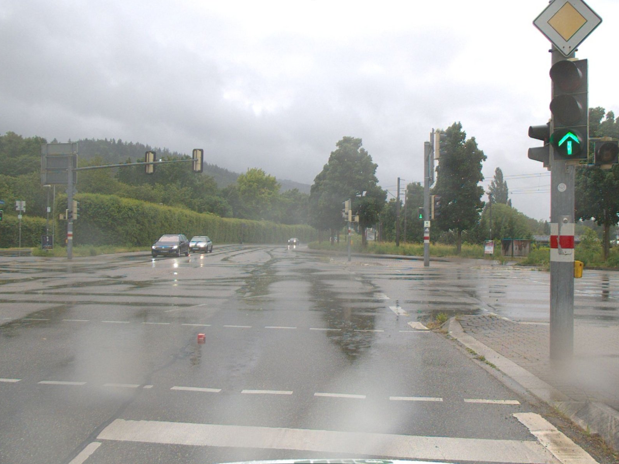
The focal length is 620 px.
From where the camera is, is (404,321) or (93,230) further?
(93,230)

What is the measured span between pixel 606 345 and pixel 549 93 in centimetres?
341

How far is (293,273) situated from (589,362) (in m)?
16.8

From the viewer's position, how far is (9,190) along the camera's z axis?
7772 cm

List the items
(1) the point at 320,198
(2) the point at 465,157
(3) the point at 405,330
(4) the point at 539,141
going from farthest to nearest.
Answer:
(1) the point at 320,198 > (2) the point at 465,157 > (3) the point at 405,330 > (4) the point at 539,141

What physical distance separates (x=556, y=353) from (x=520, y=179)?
2.08 m

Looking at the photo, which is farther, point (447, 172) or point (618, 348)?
point (447, 172)

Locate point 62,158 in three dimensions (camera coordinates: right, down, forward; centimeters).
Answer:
(-1524, -431, 3857)

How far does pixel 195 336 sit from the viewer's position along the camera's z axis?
9130 millimetres

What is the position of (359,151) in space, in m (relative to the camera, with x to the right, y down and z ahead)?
(4.29, -6.55, 53.06)

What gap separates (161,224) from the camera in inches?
2313

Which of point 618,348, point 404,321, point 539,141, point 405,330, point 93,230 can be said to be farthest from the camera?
point 93,230

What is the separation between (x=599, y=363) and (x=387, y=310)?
523cm

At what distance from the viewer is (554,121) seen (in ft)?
25.2

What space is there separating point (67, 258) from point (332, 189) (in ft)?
74.3

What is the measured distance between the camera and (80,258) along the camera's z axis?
128 feet

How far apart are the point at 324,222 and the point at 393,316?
53.6 m

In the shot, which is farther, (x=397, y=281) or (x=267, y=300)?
(x=397, y=281)

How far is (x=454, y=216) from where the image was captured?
45.5 metres

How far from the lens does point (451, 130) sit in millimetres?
45672

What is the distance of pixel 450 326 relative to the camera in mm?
9922

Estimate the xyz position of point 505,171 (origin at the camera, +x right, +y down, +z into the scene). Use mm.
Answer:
(2485, -736, 7893)

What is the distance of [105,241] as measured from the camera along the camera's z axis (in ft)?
162
